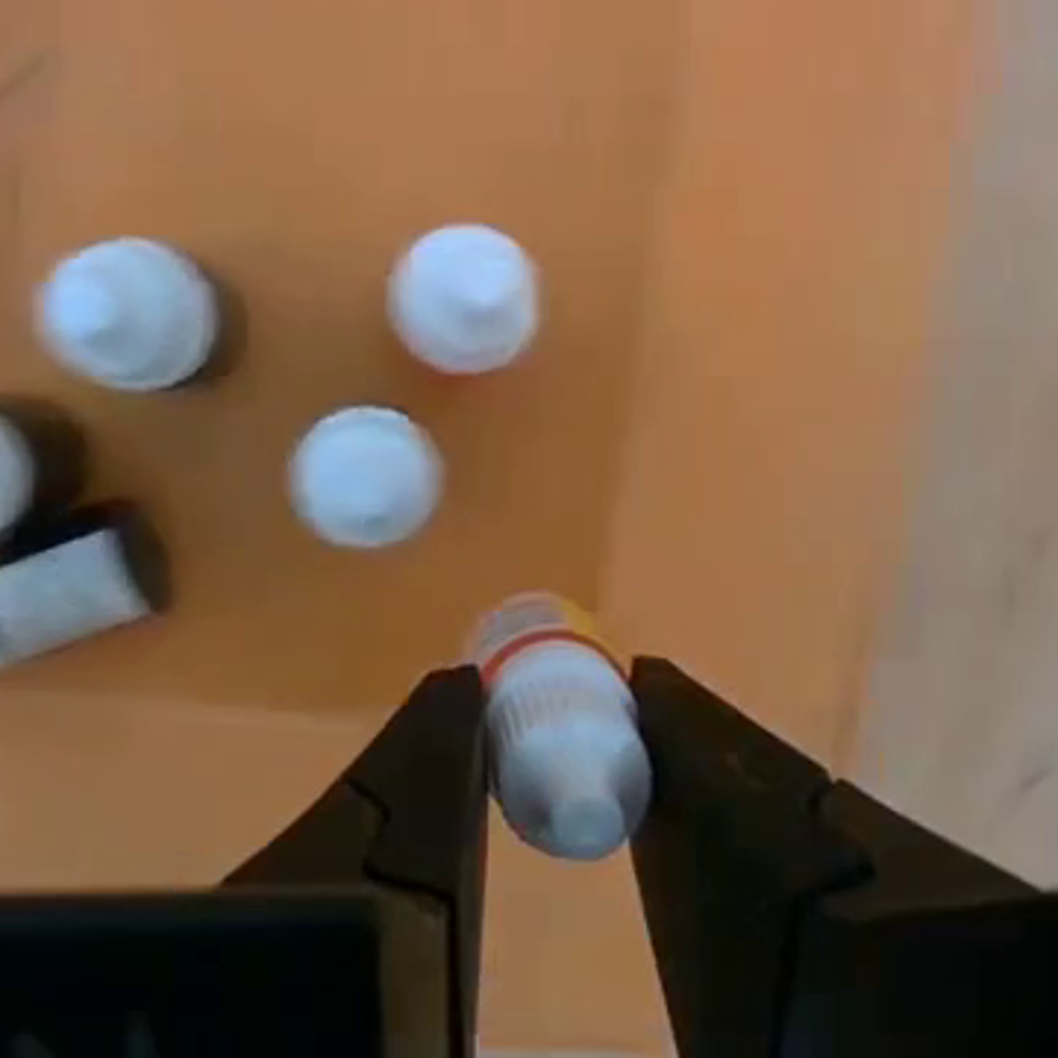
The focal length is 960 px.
Query: Were the white cap at [465, 289] and the small whitish bottle at [66, 577] swapped, would the camera then see the white cap at [465, 289] to the left or right of the small whitish bottle at [66, 577]?
[A] right [B] left
Result: [B] left
Query: To increase the gap between the white cap at [465, 289] and the small whitish bottle at [66, 577] by moving only the white cap at [465, 289], do I sweep it right or left in the image?
[A] right [B] left
Result: [A] right
Query: A horizontal line sweeps down the photo from the top edge. Which of the small whitish bottle at [66, 577] or the white cap at [465, 289] does it touch first?
[A] the small whitish bottle [B] the white cap
Result: [B] the white cap
